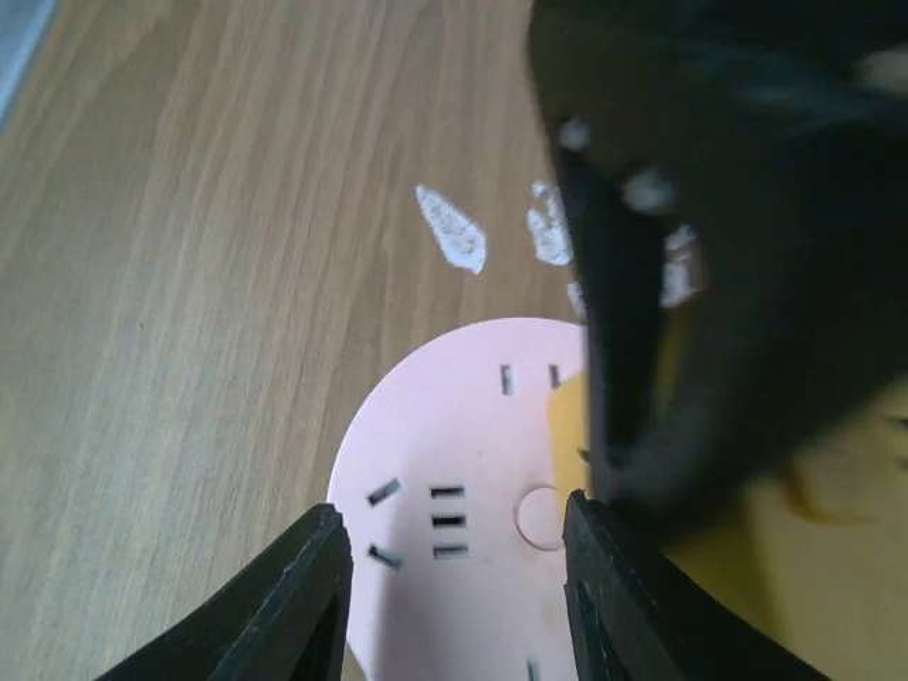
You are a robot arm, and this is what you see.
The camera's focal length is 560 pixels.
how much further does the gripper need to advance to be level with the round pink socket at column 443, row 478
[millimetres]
approx. 27 millimetres

